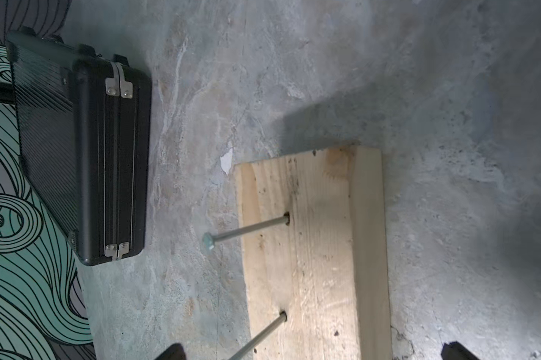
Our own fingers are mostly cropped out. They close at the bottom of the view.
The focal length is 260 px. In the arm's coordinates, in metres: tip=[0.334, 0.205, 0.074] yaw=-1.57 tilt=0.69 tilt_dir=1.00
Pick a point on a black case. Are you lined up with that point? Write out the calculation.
Black case: pixel (81, 96)
Where the gripper would land, going straight down: (349, 322)
Offset right in the picture ≈ -0.266 m
Offset up in the picture ≈ 0.134 m
Picture right, in the arm's axes = (cos(yaw), sin(yaw)) = (cos(-1.57), sin(-1.57)) = (0.001, -1.000)
Picture up, in the arm's axes = (-sin(yaw), cos(yaw)) = (1.000, 0.001)
Move = offset right · picture right + offset up · picture up = -0.266 · (0.001, -1.000) + 0.134 · (1.000, 0.001) = (0.134, 0.266) m
Goal = tip + move = (0.334, 0.205) + (0.134, 0.266) = (0.468, 0.471) m
Distance to move = √(0.134² + 0.266²) = 0.298 m
Lined up (within 0.02 m)? 0.298 ≥ 0.02, so no
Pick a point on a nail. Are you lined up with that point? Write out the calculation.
Nail: pixel (258, 339)
Where the gripper would land, going straight down: (349, 322)
Offset right in the picture ≈ -0.053 m
Offset up in the picture ≈ -0.024 m
Picture right, in the arm's axes = (cos(yaw), sin(yaw)) = (cos(-1.57), sin(-1.57)) = (0.001, -1.000)
Picture up, in the arm's axes = (-sin(yaw), cos(yaw)) = (1.000, 0.001)
Move = offset right · picture right + offset up · picture up = -0.053 · (0.001, -1.000) + (-0.024) · (1.000, 0.001) = (-0.024, 0.053) m
Goal = tip + move = (0.334, 0.205) + (-0.024, 0.053) = (0.310, 0.258) m
Distance to move = √((-0.024)² + 0.053²) = 0.058 m
Lined up (within 0.02 m)? 0.058 ≥ 0.02, so no
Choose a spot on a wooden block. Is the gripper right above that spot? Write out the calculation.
Wooden block: pixel (314, 264)
Where the gripper would land, going straight down: (349, 322)
Offset right in the picture ≈ -0.019 m
Offset up in the picture ≈ 0.023 m
Picture right, in the arm's axes = (cos(yaw), sin(yaw)) = (cos(-1.57), sin(-1.57)) = (0.001, -1.000)
Picture up, in the arm's axes = (-sin(yaw), cos(yaw)) = (1.000, 0.001)
Move = offset right · picture right + offset up · picture up = -0.019 · (0.001, -1.000) + 0.023 · (1.000, 0.001) = (0.023, 0.019) m
Goal = tip + move = (0.334, 0.205) + (0.023, 0.019) = (0.357, 0.224) m
Distance to move = √(0.023² + 0.019²) = 0.030 m
Lined up (within 0.02 m)? 0.030 ≥ 0.02, so no
